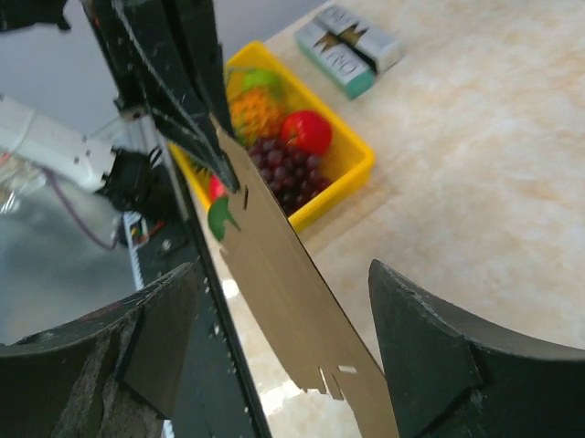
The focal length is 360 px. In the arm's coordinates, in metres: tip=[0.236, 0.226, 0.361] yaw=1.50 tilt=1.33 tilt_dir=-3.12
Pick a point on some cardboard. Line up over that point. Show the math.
Cardboard: at (313, 339)
Spot straight below the gripper: (322, 304)
Gap right in the picture ≈ -0.020 m
Gap up in the picture ≈ -0.012 m
Picture right, in the arm's axes = (cos(yaw), sin(yaw)) = (cos(1.50), sin(1.50)) = (0.071, 0.997)
Picture up, in the arm's axes = (-sin(yaw), cos(yaw)) = (-0.997, 0.071)
Move = gap right × picture right + gap up × picture up = -0.020 × (0.071, 0.997) + (-0.012) × (-0.997, 0.071) = (0.011, -0.021) m
Goal = tip + move = (0.236, 0.226) + (0.011, -0.021) = (0.247, 0.205) m
Distance to move = √(0.011² + (-0.021)²) = 0.024 m
Lined up to begin with (within 0.02 m)? 0.024 ≥ 0.02, so no
